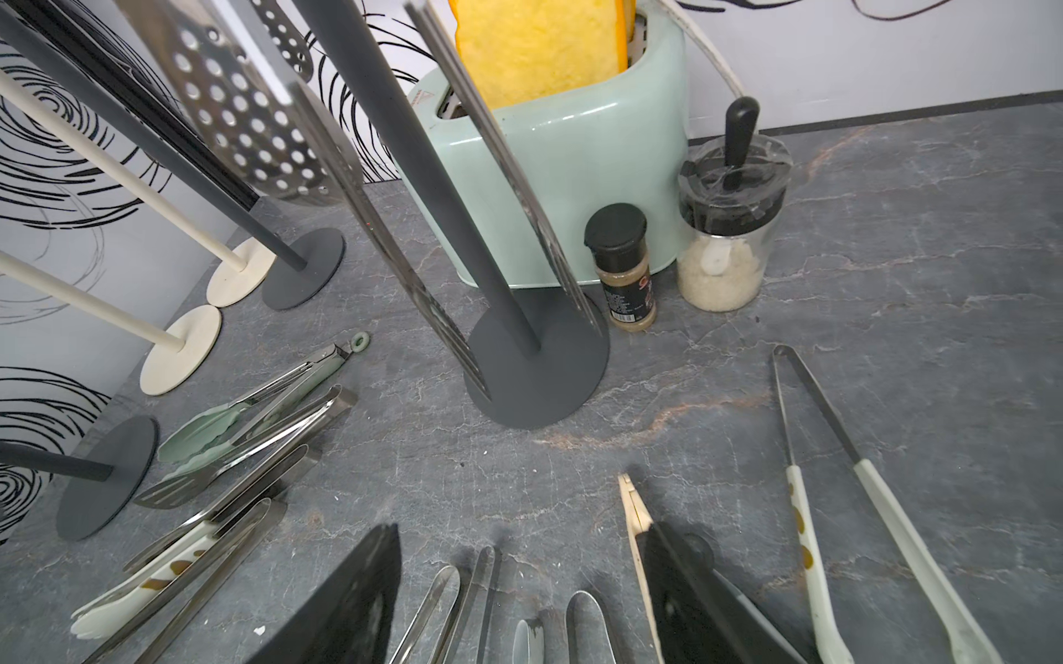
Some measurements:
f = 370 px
> gripper aperture needed for the spice jar at (614,233)?
Options: 3.6 cm | 7.1 cm
3.6 cm
